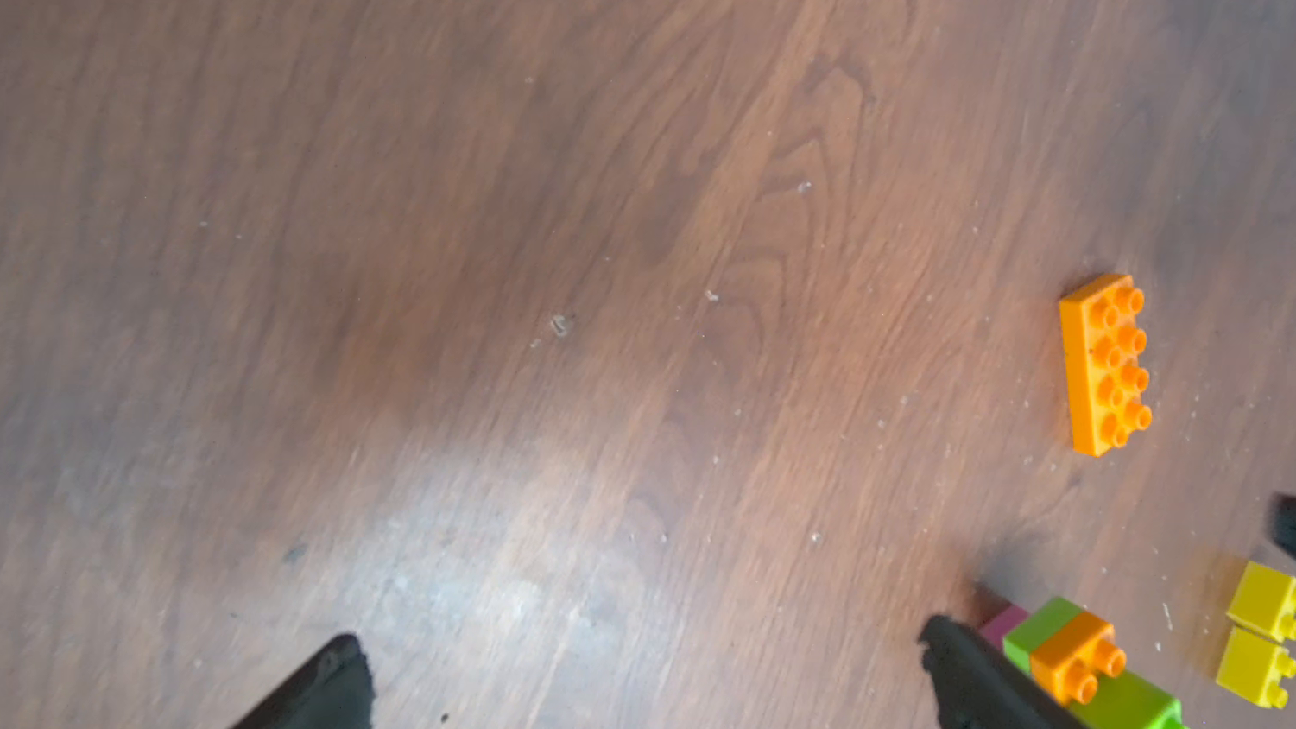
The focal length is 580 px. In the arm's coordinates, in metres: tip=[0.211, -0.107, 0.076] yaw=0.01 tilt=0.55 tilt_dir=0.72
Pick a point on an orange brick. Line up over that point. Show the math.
Orange brick: pixel (1103, 339)
Spot straight below the gripper: (552, 489)
Error right in the picture ~ 0.220 m
Error up in the picture ~ 0.025 m
Picture right, in the arm's axes = (cos(yaw), sin(yaw)) = (cos(0.01), sin(0.01)) = (1.000, 0.010)
Picture up, in the arm's axes = (-sin(yaw), cos(yaw)) = (-0.010, 1.000)
Move = error right * picture right + error up * picture up = 0.220 * (1.000, 0.010) + 0.025 * (-0.010, 1.000) = (0.220, 0.027) m
Target = tip + move = (0.211, -0.107) + (0.220, 0.027) = (0.431, -0.080) m
Distance to move = sqrt(0.220**2 + 0.027**2) = 0.222 m
Lined up already (within 0.02 m)? 0.222 >= 0.02, so no
